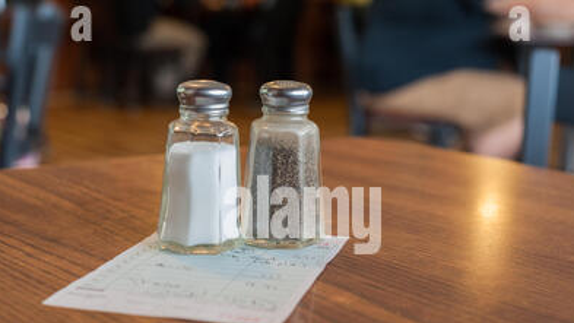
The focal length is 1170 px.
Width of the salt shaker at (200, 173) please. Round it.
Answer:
I'd put it at 0.04 meters.
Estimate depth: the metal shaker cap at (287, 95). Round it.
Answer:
0.70 meters from the camera.
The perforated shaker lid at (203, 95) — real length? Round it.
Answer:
I'd put the perforated shaker lid at (203, 95) at 0.03 meters.
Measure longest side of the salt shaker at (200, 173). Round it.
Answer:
My estimate is 0.10 meters.
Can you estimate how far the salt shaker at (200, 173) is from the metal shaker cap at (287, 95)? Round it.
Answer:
I'd say 0.07 meters.
